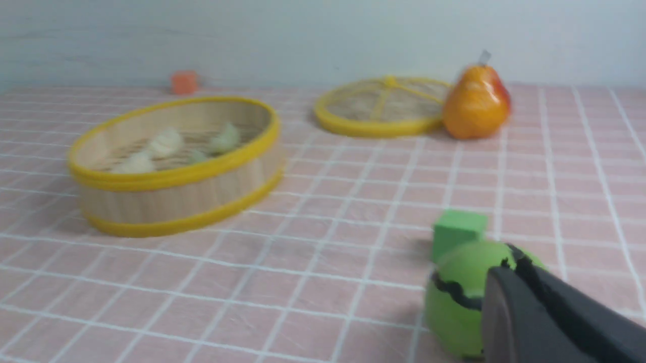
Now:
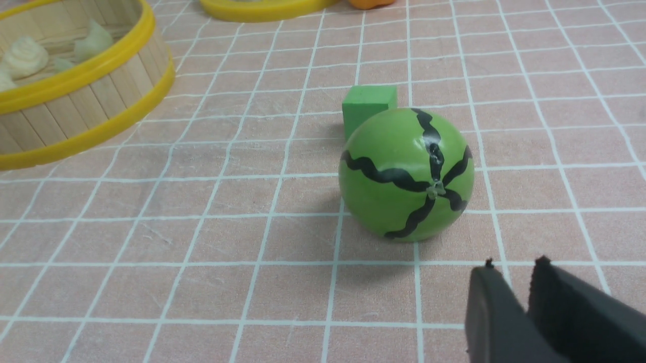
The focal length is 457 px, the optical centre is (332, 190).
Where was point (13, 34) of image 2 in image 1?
[158, 124]
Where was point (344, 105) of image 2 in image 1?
[435, 225]
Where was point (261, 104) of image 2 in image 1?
[354, 210]
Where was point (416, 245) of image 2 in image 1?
out of view
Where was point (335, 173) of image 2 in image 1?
[416, 287]
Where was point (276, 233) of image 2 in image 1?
[352, 338]
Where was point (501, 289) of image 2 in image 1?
on the gripper
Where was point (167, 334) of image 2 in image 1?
out of view
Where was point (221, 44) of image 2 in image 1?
[325, 152]
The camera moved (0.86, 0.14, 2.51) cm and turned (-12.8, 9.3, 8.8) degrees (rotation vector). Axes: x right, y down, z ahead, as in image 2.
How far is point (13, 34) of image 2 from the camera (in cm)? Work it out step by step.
In image 1: (158, 124)
Lens distortion: small
With the camera's turn undone = (158, 124) rotated by (12.8, -9.3, -8.8) degrees = (36, 43)
Disparity in x = 36 - 13 = 23 px
Pixels from centre = 36 - 332 = -296 px
Depth = (focal length × move right - pixels from centre × move ahead) / disparity = (457 × 0.86 - (-296) × 2.51) / 23 = (393.02 - (-742.96)) / 23 = 1135.98 / 23 = 49.4 cm
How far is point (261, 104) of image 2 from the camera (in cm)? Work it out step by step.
In image 1: (354, 210)
Lens distortion: small
With the camera's turn undone = (354, 210) rotated by (12.8, -9.3, -8.8) degrees = (274, 109)
Disparity in x = 274 - 261 = 13 px
Pixels from centre = 274 - 332 = -58 px
Depth = (focal length × move right - pixels from centre × move ahead) / disparity = (457 × 0.86 - (-58) × 2.51) / 13 = (393.02 - (-145.58)) / 13 = 538.6 / 13 = 41.4 cm
